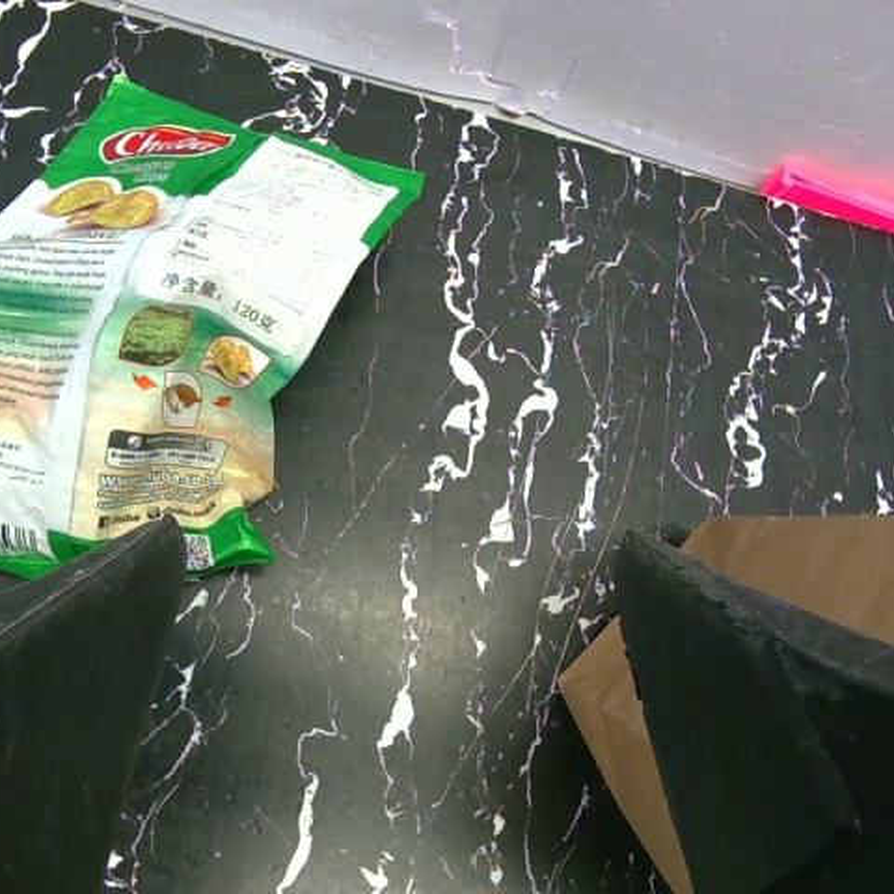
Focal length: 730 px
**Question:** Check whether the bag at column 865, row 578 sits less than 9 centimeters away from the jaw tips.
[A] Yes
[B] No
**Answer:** [B] No

